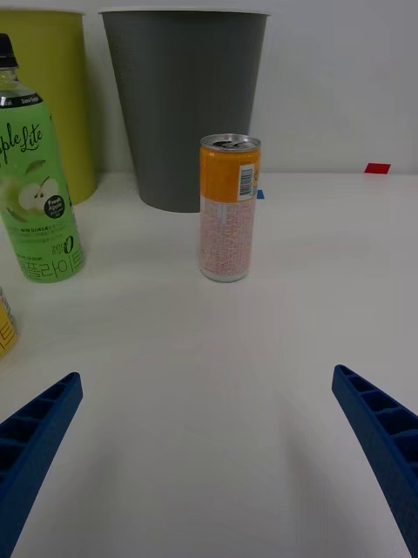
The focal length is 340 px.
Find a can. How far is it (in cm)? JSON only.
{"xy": [228, 171], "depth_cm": 27.8}
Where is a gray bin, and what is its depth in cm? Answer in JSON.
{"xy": [171, 82], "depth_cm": 37.5}
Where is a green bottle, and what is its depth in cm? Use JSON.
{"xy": [35, 204], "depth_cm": 29.5}
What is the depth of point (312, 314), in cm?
31.2
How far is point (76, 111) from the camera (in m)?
0.445
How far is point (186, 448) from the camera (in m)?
0.210
